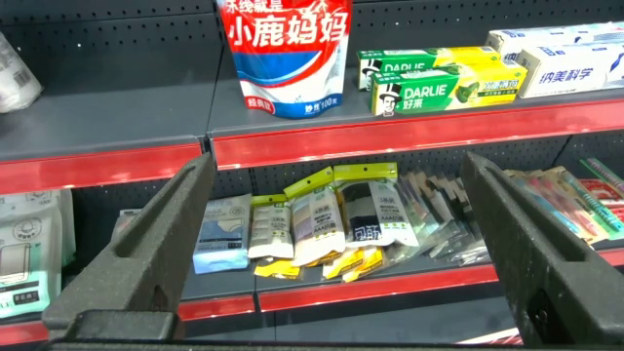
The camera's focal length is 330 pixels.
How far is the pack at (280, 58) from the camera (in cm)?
38.3
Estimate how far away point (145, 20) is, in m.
0.563
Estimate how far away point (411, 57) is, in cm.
42.4
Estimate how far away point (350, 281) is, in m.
0.692
